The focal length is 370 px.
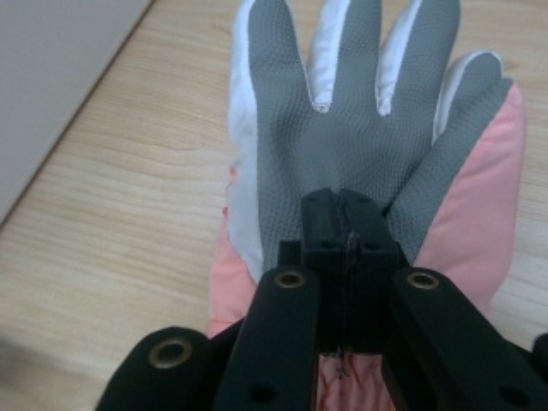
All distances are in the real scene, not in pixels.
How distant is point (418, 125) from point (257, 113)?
0.228ft

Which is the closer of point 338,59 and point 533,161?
point 338,59

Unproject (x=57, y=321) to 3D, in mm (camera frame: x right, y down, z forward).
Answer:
(-102, 55, 183)

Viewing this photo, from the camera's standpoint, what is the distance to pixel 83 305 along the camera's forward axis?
0.602ft

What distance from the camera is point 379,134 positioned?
144 mm

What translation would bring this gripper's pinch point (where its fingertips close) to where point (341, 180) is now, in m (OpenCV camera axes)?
(0.009, -0.016, 0.024)

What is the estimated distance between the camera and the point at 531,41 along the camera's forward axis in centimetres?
20.2

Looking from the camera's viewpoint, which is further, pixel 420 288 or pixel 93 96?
pixel 93 96

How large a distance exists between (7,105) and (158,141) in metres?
0.073

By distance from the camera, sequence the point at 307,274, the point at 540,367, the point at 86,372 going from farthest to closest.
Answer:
1. the point at 86,372
2. the point at 307,274
3. the point at 540,367

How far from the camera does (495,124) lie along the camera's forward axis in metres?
0.132

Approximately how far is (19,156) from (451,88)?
0.222 m

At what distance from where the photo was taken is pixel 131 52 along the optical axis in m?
0.256

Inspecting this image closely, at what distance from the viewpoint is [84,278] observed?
0.622 ft

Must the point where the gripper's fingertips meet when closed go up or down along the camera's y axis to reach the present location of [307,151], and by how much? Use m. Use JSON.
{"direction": "up", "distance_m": 0.026}

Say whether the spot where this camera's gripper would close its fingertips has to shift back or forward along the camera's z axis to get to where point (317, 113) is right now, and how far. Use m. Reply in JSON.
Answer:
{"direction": "forward", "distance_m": 0.029}

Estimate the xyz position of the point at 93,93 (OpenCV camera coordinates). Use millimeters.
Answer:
(-115, -72, 245)

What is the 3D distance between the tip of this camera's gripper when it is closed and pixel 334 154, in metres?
0.036

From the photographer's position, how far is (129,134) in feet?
0.738

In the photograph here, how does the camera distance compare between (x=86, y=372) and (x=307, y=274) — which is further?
(x=86, y=372)

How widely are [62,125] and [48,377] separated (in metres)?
0.140

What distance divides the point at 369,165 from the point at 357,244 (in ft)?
0.218

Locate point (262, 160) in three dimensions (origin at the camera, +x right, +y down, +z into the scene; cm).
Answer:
(-0.4, -1.5, 12.7)

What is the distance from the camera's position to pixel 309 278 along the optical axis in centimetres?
7.4

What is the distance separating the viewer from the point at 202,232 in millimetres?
189

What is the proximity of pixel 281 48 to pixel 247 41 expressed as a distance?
0.013 metres

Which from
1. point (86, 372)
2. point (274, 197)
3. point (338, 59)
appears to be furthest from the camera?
point (86, 372)
